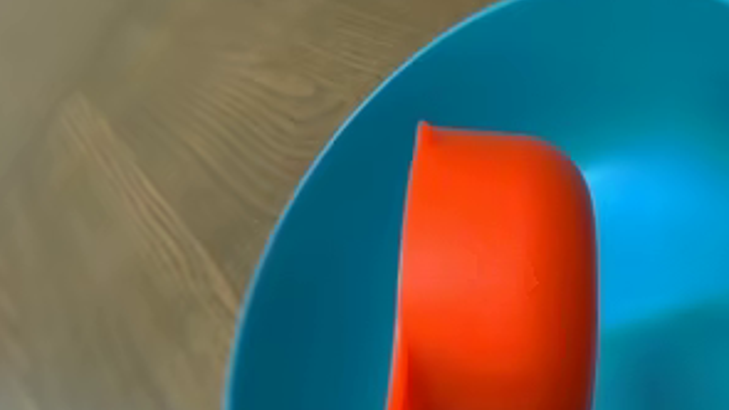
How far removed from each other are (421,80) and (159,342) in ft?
0.989

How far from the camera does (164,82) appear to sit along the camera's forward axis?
0.702 m

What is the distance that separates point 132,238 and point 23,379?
0.130m

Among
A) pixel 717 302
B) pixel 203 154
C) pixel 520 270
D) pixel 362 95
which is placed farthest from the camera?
pixel 203 154

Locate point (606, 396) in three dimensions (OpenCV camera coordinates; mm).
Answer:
(66, 52, 213)

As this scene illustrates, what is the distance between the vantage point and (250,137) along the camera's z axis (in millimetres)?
536

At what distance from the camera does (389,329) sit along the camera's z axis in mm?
262

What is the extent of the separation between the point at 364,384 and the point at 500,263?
0.145 m

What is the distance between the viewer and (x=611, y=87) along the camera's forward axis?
0.738ft

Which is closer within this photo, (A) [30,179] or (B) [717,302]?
(B) [717,302]

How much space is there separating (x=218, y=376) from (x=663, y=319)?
26.8 centimetres

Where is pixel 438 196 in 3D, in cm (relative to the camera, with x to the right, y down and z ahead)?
(1.1, -0.1, 11.9)

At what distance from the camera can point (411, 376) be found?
111 mm

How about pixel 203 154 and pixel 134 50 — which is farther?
pixel 134 50

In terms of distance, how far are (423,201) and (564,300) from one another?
25mm

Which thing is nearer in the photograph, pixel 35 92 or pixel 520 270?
pixel 520 270

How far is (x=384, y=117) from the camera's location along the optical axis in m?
0.250

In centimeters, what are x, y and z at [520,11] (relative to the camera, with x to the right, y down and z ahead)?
(4.3, -5.4, 22.0)

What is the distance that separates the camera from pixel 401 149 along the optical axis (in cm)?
25.4

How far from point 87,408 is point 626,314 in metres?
0.385

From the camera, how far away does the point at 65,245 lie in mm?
667

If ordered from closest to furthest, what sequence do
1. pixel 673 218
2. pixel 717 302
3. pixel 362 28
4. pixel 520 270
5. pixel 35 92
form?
pixel 520 270 → pixel 717 302 → pixel 673 218 → pixel 362 28 → pixel 35 92

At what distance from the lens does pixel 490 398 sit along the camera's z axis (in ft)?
0.365
